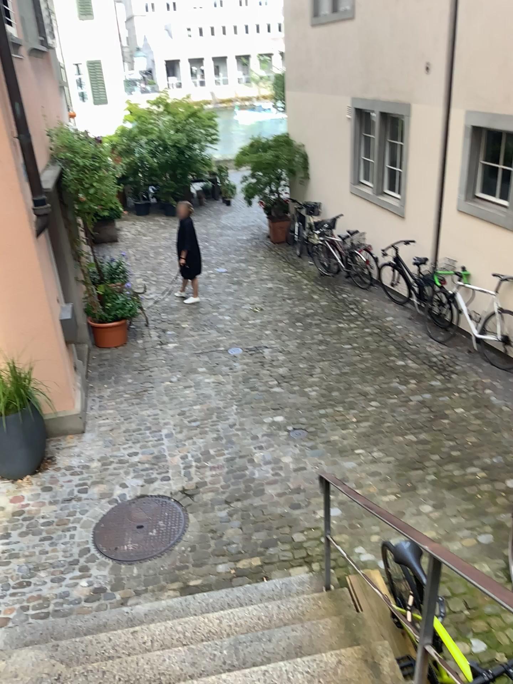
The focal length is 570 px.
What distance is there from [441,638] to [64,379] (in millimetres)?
3698

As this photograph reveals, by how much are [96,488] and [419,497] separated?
8.63 feet

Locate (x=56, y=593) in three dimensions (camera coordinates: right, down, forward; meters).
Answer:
(-1.32, 1.71, 3.76)

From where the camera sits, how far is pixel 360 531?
4152mm

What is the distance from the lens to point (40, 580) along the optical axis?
3.88 metres

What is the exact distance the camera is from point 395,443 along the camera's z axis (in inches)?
196

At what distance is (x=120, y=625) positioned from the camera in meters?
3.43

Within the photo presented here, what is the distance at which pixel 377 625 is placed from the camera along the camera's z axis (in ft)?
10.1

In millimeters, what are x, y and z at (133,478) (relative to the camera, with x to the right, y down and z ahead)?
(-1042, 1230, 4863)

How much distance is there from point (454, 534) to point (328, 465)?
110cm

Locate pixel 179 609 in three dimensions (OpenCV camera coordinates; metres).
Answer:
(-0.48, 1.72, 3.56)

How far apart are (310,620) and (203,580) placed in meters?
0.97

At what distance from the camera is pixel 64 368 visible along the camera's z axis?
4.78 m

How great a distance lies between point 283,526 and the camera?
4281 millimetres

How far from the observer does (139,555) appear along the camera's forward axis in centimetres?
412

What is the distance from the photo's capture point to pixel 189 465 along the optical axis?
4926 mm
